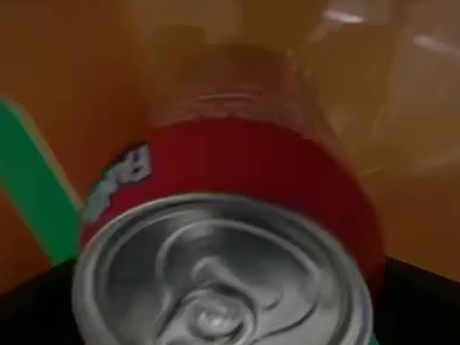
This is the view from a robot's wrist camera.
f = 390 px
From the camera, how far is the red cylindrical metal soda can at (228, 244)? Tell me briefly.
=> Approximately 0.074 metres.
